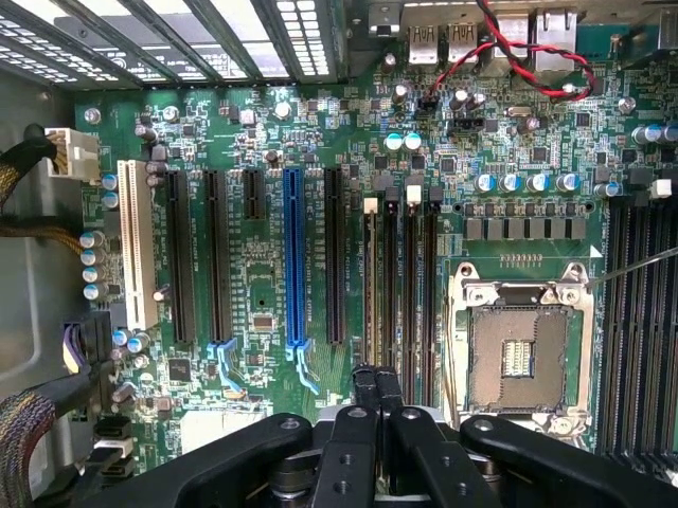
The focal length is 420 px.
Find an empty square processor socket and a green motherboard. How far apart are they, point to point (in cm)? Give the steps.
Empty square processor socket: at (515, 356), depth ≈ 21.8 cm
Green motherboard: at (265, 274), depth ≈ 22.1 cm
Gap in the image plane ≈ 13.8 cm
Depth gap = 22.1 - 21.8 = 0.3 cm
Straight-line distance = √(gap in the image plane² + depth gap²) = √(13.8² + 0.3²) = 13.8 cm
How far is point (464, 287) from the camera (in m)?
0.21
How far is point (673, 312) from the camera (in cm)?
20.8
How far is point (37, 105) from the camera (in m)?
0.20
